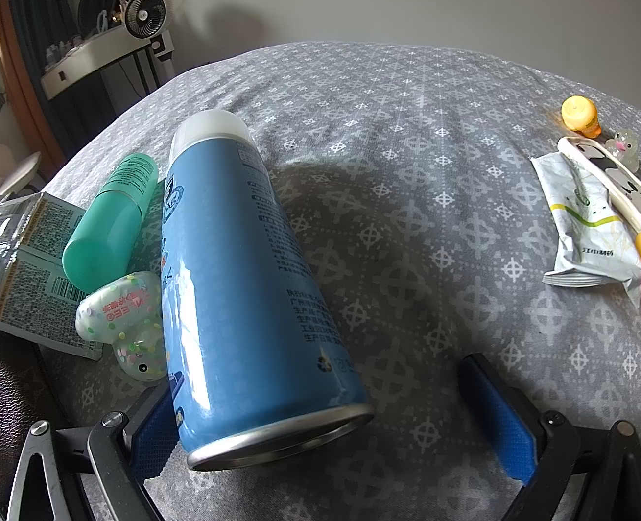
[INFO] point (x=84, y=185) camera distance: 0.230 m
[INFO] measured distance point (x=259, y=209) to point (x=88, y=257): 0.081 m
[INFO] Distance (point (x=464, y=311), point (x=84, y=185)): 0.335 m
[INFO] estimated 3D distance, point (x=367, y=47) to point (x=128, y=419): 0.489 m
